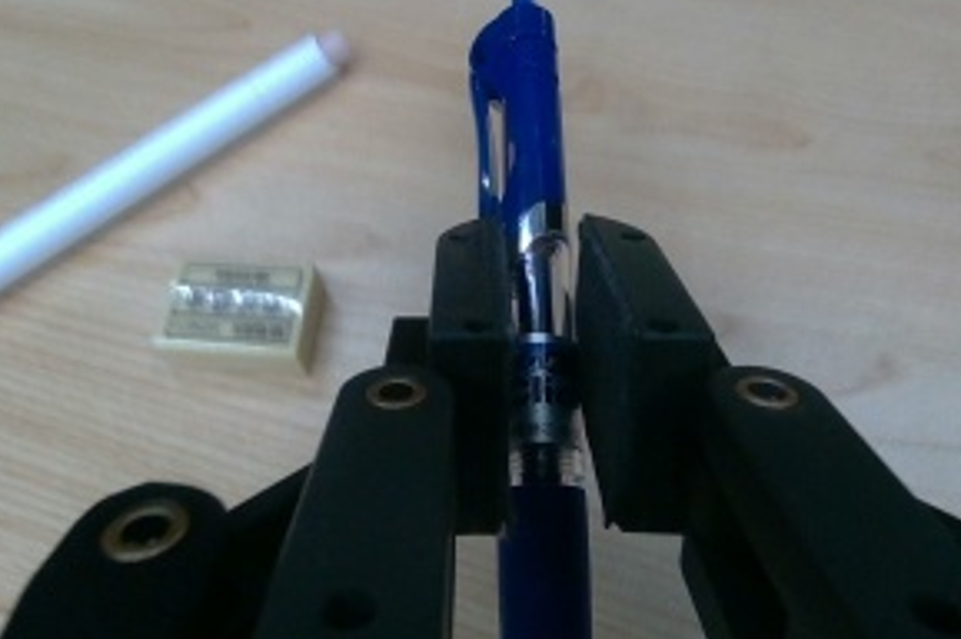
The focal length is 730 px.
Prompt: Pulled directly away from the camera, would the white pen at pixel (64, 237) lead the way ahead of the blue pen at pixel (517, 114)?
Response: yes

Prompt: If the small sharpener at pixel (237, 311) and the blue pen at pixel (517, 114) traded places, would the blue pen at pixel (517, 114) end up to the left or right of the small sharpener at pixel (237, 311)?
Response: left

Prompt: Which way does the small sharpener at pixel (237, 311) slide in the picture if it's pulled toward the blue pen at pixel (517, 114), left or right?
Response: right

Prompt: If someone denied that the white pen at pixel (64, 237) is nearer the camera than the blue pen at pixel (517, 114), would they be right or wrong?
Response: right

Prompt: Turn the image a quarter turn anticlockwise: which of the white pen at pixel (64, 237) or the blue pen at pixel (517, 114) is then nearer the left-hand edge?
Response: the blue pen

